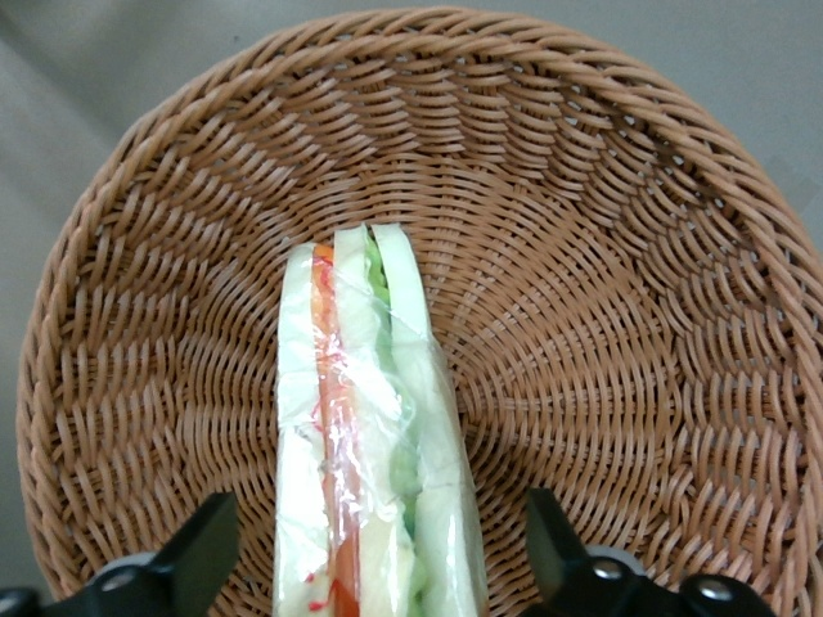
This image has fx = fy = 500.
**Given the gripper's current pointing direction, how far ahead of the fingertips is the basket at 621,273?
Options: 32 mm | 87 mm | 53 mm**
53 mm

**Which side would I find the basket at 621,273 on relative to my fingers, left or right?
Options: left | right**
right

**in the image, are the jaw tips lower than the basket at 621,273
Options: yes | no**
yes

